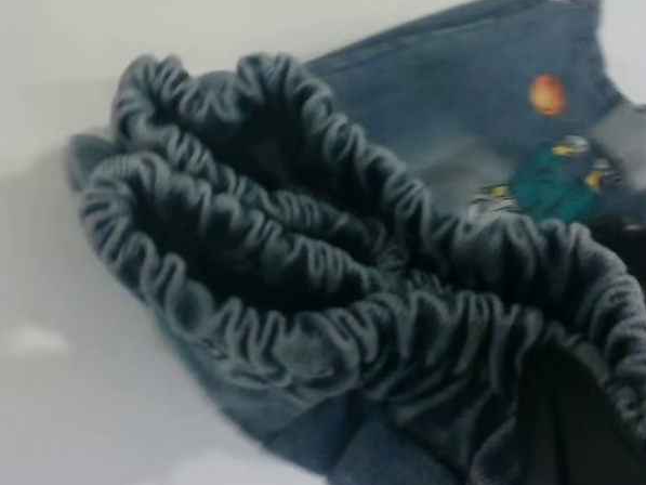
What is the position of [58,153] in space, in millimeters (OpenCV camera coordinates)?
(-112, -38, 287)

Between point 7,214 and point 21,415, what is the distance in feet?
0.26

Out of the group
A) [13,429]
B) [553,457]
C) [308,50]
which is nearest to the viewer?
[553,457]

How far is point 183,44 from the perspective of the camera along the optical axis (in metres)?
0.33

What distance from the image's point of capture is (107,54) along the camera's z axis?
307 millimetres

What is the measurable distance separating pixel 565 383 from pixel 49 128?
0.25 meters

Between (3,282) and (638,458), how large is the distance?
239 mm

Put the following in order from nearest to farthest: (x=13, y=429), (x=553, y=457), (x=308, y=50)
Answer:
(x=553, y=457) → (x=13, y=429) → (x=308, y=50)

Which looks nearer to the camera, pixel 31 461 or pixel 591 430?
pixel 591 430

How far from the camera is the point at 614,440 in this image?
0.10m

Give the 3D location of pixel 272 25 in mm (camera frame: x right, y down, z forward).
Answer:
(-27, -115, 354)

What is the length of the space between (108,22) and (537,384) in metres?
0.27

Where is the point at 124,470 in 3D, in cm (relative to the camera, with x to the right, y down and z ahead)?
(-8.1, 9.3, 27.3)

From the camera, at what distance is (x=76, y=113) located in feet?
0.96

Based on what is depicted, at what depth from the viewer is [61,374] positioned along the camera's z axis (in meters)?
0.27

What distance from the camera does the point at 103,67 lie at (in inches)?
11.97

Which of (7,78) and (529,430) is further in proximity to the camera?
(7,78)

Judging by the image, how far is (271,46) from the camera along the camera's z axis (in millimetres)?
351

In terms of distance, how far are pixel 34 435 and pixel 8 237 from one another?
0.256ft

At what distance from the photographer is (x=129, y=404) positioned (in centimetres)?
27.4

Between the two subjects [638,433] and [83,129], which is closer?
[638,433]

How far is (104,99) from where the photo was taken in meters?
0.30

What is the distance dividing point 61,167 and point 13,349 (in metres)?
0.08
